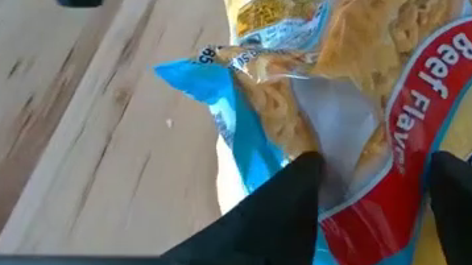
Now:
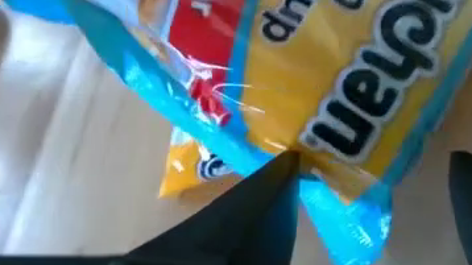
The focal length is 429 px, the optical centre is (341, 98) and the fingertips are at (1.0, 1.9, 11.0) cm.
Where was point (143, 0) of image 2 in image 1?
[370, 142]
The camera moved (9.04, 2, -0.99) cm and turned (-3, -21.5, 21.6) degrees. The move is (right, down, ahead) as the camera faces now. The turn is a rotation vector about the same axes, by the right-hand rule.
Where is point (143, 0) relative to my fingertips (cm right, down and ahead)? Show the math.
Match in image 1: (370, 142)
Lens distortion: small
Corrected for the turn = (370, 142) rotated by (3, 21.5, -21.6) degrees = (552, 76)
Disparity in x = 552 - 143 = 409 px
Pixels from centre = 552 - 341 = 211 px
Depth = (focal length · move right - pixels from centre · move ahead) / disparity = (429 · 9.04 - 211 · (-0.99)) / 409 = (3878.16 - (-208.89)) / 409 = 4087.05 / 409 = 10.0 cm
Right of the camera = (x - centre x) · depth / focal length = (143 - 341) · 10.0 / 429 = -4.6 cm
Down from the camera = (y - centre y) · depth / focal length = (0 - 98) · 10.0 / 429 = -2.3 cm
From the fingertips = (right, down, depth) - fingertips = (-4.6, -2.3, 10.0) - (1.0, 1.9, 11.0) = (-5.6, -4.2, -1.0) cm
Between the fingers? no
